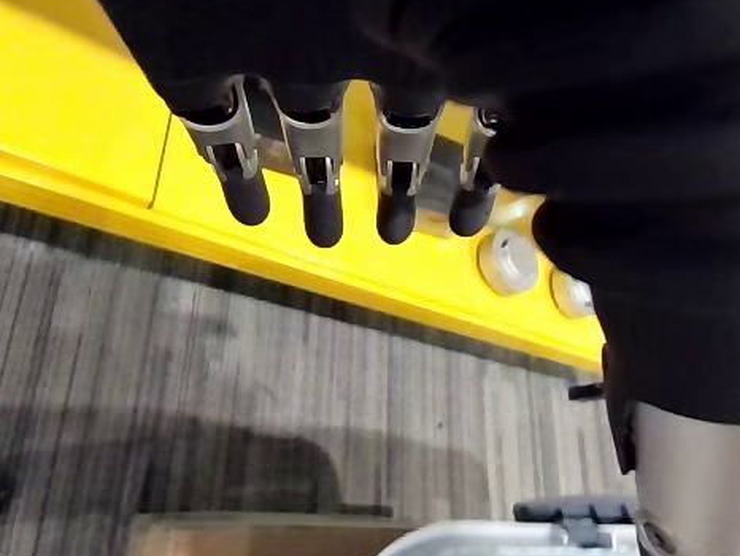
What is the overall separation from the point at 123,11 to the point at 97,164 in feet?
1.21

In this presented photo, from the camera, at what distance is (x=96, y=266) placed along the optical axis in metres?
0.58

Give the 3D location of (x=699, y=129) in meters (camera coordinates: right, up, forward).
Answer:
(0.033, 0.015, 0.046)

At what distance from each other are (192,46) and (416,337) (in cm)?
71.6

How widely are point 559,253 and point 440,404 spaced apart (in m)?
0.73

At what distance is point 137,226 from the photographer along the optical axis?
43.2 centimetres

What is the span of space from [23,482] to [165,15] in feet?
1.83

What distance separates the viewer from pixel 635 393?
78mm

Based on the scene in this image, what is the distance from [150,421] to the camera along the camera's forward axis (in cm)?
55.4

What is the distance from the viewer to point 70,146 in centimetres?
39.6

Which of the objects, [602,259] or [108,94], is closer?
[602,259]

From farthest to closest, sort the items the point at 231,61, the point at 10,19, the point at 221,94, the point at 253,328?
the point at 253,328, the point at 10,19, the point at 221,94, the point at 231,61

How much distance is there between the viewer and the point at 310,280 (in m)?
0.50

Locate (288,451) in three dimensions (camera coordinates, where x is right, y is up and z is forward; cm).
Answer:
(-10.4, -22.3, 61.8)

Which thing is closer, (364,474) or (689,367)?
(689,367)

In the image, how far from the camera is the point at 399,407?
28.46 inches

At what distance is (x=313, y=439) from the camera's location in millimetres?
639

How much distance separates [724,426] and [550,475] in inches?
34.98

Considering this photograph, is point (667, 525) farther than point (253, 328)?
No

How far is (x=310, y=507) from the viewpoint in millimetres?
609

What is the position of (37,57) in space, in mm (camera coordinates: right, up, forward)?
(-253, 168, 405)

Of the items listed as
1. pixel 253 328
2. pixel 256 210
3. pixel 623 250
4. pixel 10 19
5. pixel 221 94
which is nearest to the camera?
pixel 623 250

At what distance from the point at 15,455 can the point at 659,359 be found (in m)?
0.59
